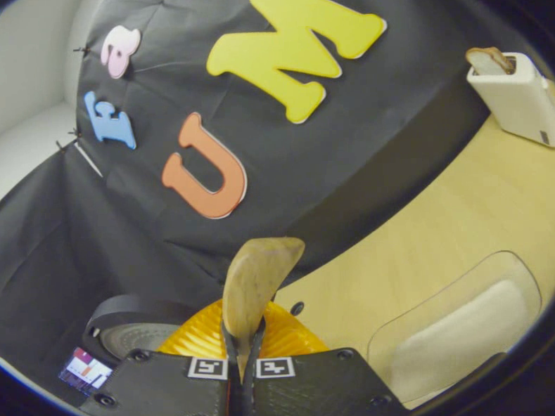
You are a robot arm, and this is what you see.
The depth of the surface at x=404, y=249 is 17.8 inches.
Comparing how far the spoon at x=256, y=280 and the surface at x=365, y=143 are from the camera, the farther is the surface at x=365, y=143.
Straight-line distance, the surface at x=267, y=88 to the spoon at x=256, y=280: 20.3 inches.
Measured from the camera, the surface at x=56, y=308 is 24.7 inches away.
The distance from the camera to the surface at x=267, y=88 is 18.7 inches.
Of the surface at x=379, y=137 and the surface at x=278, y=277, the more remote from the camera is the surface at x=379, y=137.
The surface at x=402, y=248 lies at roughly 18.1 inches from the camera.
